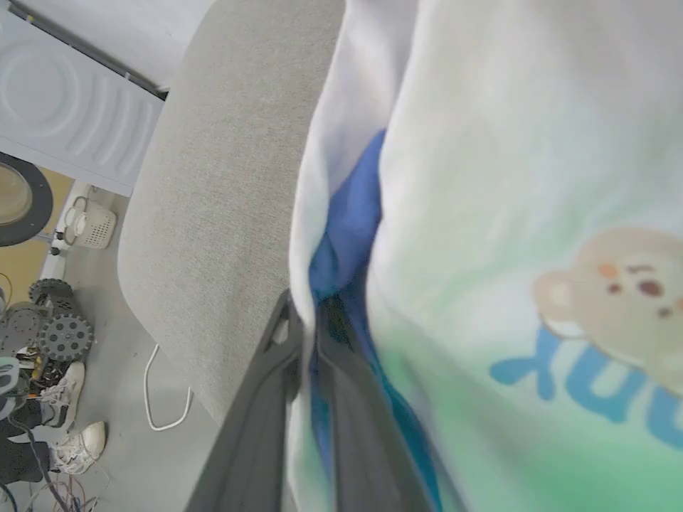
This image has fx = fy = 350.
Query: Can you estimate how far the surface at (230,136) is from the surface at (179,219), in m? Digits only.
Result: 0.097
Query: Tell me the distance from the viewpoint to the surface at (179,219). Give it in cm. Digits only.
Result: 33.1
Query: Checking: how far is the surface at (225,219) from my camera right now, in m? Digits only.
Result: 0.281
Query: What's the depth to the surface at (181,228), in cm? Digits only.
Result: 32.6
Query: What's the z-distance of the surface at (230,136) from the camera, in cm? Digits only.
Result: 30.5
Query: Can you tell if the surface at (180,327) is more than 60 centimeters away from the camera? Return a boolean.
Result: False
